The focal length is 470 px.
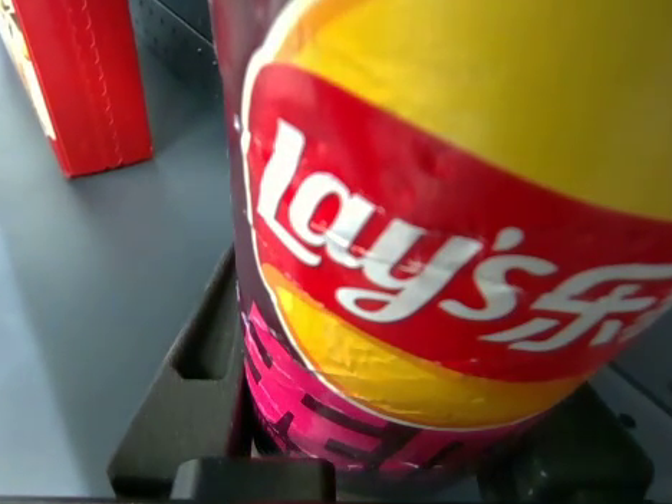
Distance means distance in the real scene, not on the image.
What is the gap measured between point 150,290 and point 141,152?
0.330 feet

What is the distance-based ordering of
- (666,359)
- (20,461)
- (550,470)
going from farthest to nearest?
(20,461)
(666,359)
(550,470)

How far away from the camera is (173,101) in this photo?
14.52 inches

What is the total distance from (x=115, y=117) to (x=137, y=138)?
0.020 m

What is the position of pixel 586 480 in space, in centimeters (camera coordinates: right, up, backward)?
(3.8, -3.5, -7.2)

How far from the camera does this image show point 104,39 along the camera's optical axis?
0.804 ft

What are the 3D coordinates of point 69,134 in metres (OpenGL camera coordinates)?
(-0.155, 0.069, -0.265)

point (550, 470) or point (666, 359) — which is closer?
point (550, 470)

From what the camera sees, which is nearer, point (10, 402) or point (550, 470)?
point (550, 470)

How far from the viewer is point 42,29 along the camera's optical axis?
0.227 m

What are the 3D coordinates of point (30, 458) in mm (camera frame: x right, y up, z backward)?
(-132, -89, -196)

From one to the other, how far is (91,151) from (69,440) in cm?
16.8

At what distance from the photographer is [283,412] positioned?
72 mm

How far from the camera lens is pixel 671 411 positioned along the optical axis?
146mm

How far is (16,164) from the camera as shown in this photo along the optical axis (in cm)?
30.5

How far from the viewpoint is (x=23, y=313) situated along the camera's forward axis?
0.245 meters

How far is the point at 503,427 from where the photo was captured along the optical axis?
2.66 inches

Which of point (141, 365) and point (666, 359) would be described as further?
point (141, 365)

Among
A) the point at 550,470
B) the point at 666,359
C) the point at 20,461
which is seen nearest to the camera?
the point at 550,470

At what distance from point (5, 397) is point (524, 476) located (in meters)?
0.236

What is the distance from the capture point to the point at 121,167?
30.8cm

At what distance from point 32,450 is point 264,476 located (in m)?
0.191

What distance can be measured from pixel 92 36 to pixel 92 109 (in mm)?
41
